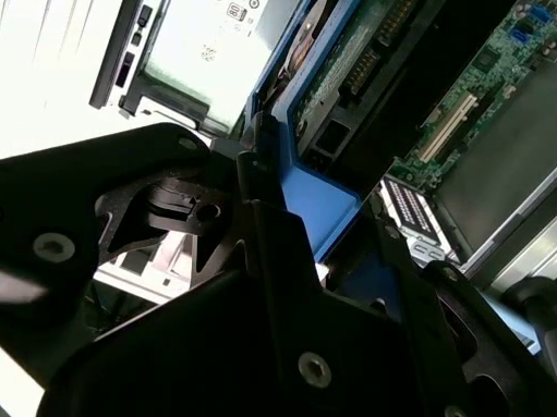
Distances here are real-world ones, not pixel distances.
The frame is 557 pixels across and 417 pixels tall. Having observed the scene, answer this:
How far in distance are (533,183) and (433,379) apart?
32.6 cm

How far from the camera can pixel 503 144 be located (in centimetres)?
41.8

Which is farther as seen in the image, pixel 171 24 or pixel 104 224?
pixel 171 24

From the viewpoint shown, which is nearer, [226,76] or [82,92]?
[226,76]

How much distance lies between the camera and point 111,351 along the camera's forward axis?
0.206 ft

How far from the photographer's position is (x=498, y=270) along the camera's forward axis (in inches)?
14.71

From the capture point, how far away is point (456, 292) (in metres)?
0.115

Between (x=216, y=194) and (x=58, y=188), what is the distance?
1.57 inches

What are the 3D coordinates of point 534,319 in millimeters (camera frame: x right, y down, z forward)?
(346, 150, 589)

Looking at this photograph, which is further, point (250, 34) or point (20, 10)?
point (20, 10)

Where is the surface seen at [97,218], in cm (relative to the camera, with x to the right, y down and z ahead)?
(-3.5, 0.2, 8.4)

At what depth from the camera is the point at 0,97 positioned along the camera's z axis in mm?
478

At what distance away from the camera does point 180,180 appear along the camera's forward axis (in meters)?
0.104

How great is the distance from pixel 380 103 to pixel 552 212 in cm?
29.5

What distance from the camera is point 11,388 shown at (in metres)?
0.064

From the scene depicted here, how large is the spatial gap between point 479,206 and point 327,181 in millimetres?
329

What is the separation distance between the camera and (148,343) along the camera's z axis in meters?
0.066

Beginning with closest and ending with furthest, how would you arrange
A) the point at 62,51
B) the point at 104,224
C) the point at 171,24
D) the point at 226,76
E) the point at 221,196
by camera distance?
the point at 104,224 → the point at 221,196 → the point at 171,24 → the point at 226,76 → the point at 62,51

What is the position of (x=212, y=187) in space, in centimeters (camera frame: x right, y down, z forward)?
(-1.7, -0.5, 10.8)

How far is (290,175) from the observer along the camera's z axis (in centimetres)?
12.8

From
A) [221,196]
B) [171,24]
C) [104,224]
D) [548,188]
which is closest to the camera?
[104,224]

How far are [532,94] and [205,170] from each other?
41.7cm
